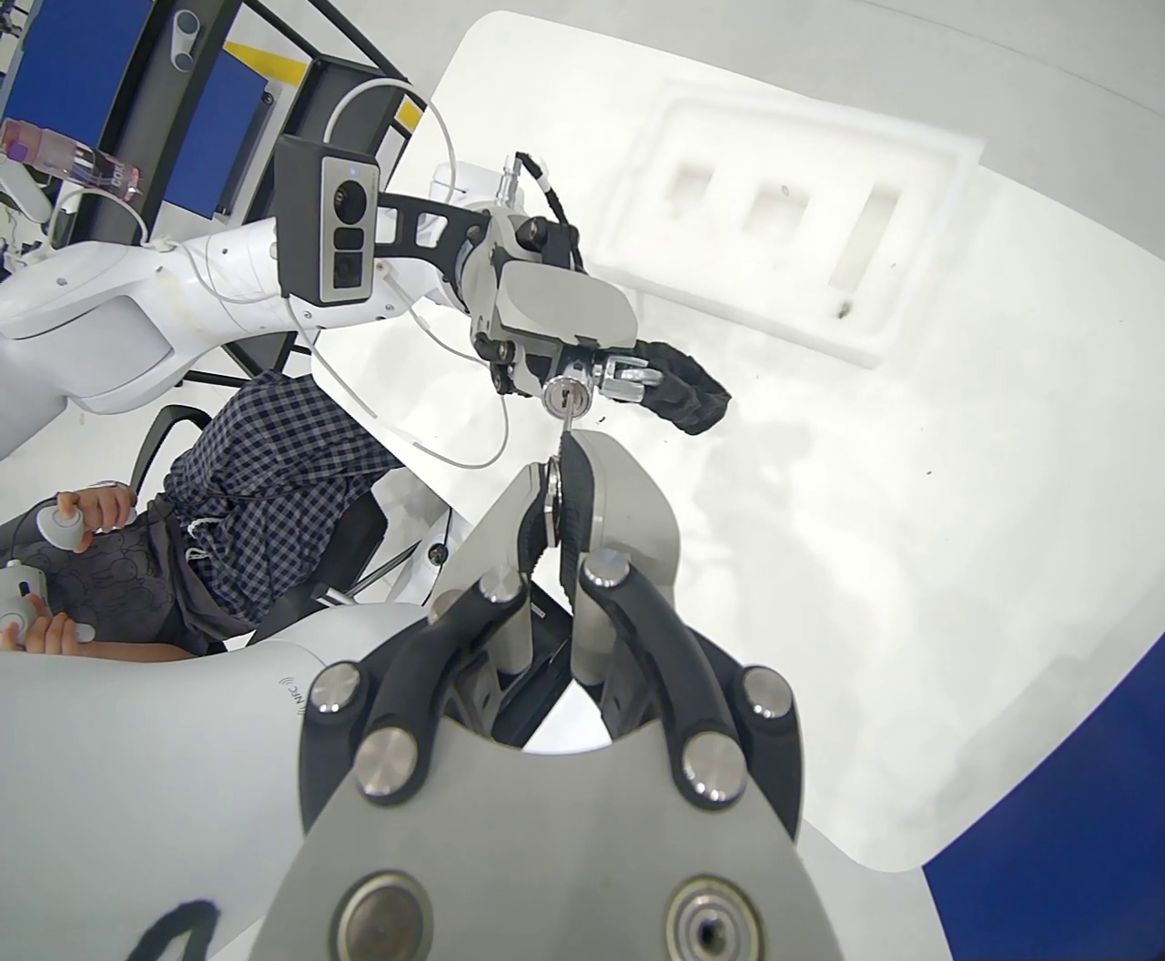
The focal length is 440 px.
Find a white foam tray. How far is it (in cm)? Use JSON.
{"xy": [921, 180], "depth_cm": 36.0}
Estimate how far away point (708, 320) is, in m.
0.464
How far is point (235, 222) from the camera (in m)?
1.749
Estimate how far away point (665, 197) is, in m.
0.450
